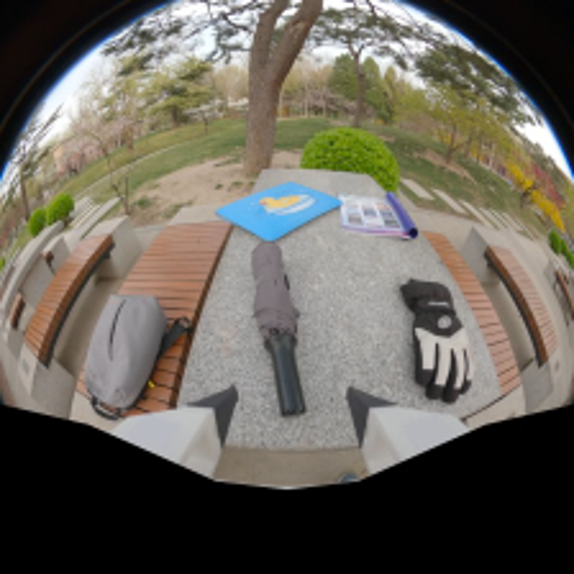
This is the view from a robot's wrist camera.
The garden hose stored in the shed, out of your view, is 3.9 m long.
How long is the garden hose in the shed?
The garden hose is 3.9 m long.
From the camera, how far is the glove located at (436, 336)?
30.4 centimetres.
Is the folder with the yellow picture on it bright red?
No, it's blue.
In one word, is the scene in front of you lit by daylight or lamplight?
Daylight
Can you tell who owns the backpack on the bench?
No, I can't tell from the photo who owns it.
